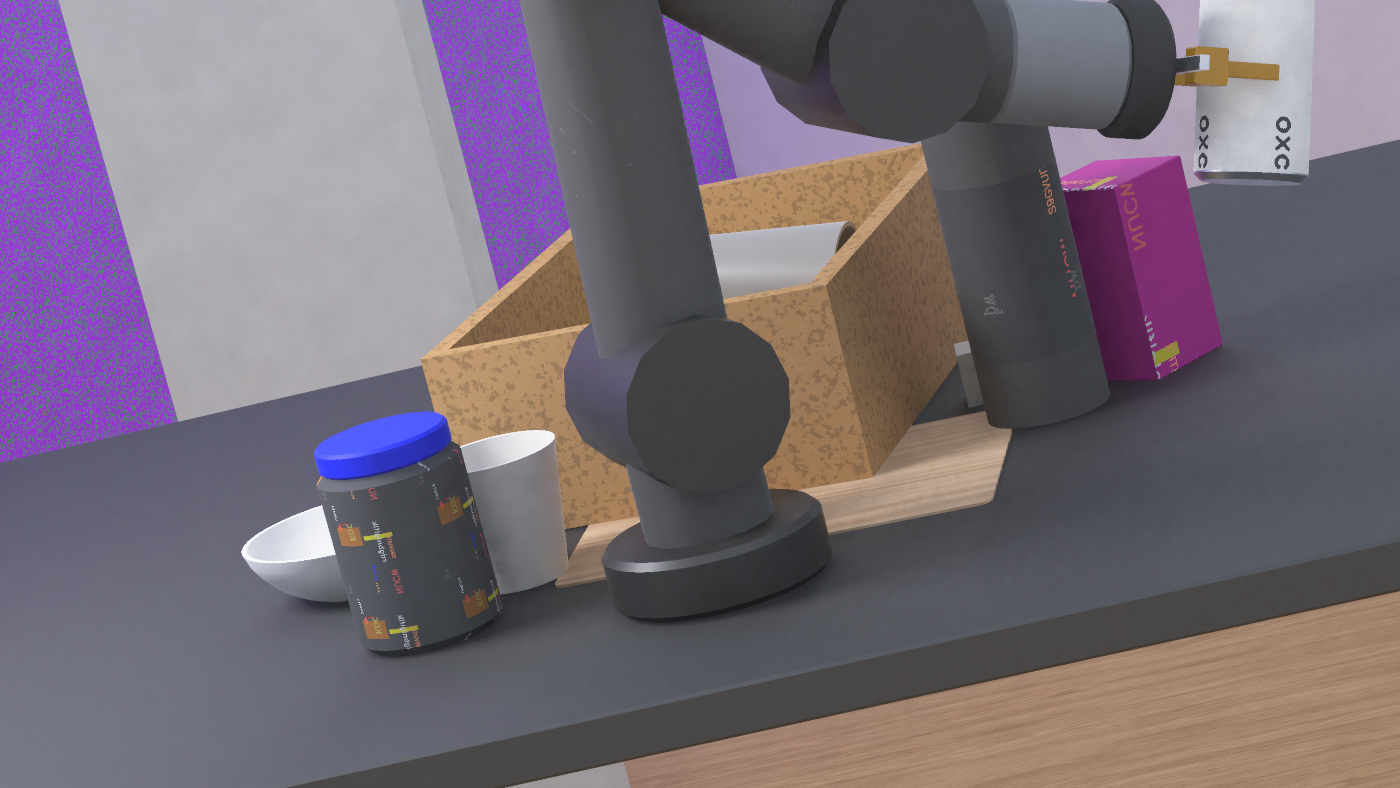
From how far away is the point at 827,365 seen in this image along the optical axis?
2577 millimetres

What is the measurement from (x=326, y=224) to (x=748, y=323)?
173.6cm

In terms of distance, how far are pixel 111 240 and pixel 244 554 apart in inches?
109.54

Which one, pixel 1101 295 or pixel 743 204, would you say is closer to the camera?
pixel 1101 295

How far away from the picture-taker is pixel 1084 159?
5846mm

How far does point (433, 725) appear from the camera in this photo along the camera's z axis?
91.57 inches

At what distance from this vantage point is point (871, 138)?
606.5 centimetres

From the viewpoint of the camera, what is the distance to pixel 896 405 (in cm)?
266.4

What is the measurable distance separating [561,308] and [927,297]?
24.9 centimetres

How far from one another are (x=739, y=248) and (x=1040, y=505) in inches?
14.87

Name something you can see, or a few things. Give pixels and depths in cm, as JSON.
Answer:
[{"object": "box", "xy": [1141, 265], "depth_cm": 264.0}]

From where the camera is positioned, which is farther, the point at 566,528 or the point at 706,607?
the point at 566,528

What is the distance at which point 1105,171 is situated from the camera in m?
2.675

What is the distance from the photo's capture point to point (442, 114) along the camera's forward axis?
171.03 inches

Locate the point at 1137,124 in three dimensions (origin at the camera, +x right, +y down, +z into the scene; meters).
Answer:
(0.248, -0.153, 2.474)

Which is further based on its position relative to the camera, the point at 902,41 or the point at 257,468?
the point at 257,468

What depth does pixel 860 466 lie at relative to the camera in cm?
259.0

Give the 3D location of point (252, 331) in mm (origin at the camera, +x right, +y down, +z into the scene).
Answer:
(-441, -62, 4299)
